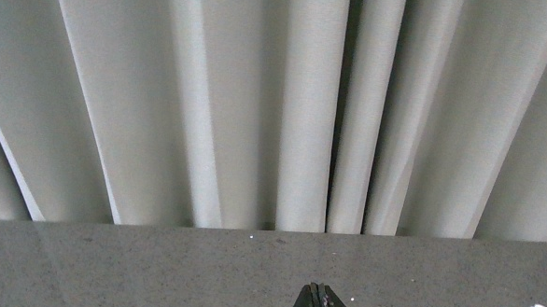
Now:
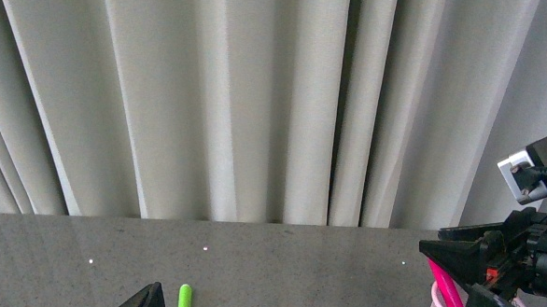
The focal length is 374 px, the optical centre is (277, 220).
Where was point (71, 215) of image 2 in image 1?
[33, 220]
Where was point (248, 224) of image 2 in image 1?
[235, 231]
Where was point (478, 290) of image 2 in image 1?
on the gripper
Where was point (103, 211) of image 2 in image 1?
[70, 215]
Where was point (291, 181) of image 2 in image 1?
[284, 183]
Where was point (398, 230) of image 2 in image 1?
[406, 239]
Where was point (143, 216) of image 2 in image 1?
[116, 222]
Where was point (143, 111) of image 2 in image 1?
[107, 102]
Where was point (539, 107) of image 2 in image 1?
out of view
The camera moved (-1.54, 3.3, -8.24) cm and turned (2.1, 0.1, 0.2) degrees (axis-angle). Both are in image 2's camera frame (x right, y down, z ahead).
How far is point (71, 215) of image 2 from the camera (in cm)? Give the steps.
Match in image 1: (33, 220)
Lens distortion: small
Corrected for the turn = (33, 220) rotated by (-2.1, -0.1, -0.2) degrees = (32, 235)
Disparity in x = 32 - 71 = -39 px
Pixels from centre = 32 - 277 = -245 px
Depth = (focal length · move right - pixels from centre · move ahead) / disparity = (374 · (-1.54) - (-245) · (-8.24)) / (-39) = (-575.96 - 2018.8) / (-39) = -2594.76 / (-39) = 66.5 cm
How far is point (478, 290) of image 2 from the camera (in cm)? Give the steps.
Match in image 1: it moves with the camera, so can't triangulate
Depth by eye ≈ 9.6 cm
